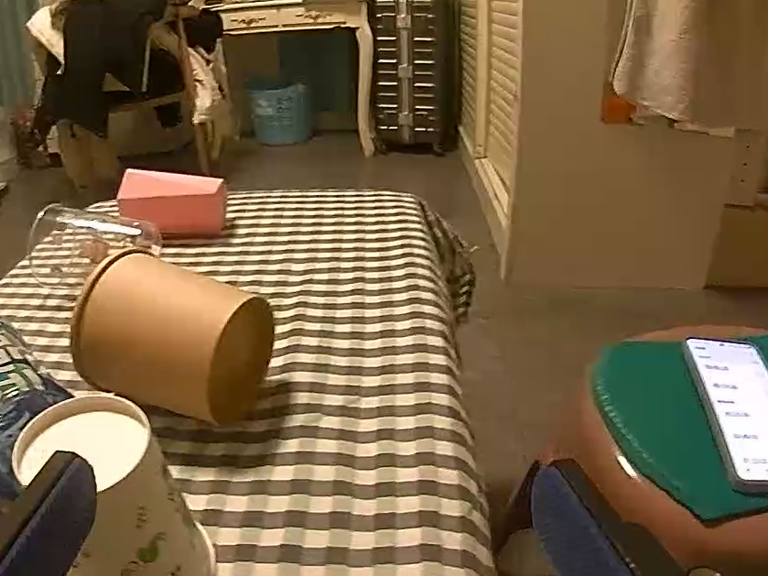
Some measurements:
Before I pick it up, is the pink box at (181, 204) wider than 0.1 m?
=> No.
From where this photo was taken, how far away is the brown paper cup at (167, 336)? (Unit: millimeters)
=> 271 mm.
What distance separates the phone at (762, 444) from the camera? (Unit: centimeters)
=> 28.3 cm.
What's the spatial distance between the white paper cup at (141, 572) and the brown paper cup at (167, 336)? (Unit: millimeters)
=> 121 mm.
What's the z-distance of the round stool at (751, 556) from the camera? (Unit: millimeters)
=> 241 mm.
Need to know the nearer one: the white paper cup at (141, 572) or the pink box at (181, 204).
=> The white paper cup.
